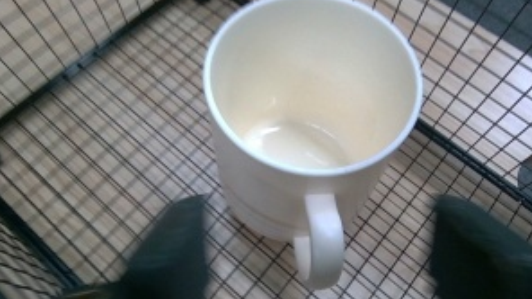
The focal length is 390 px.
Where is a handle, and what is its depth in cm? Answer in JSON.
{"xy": [320, 247], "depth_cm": 12.6}
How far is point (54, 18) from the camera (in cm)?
26.7
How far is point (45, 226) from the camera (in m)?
0.215
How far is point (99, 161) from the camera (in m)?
0.229
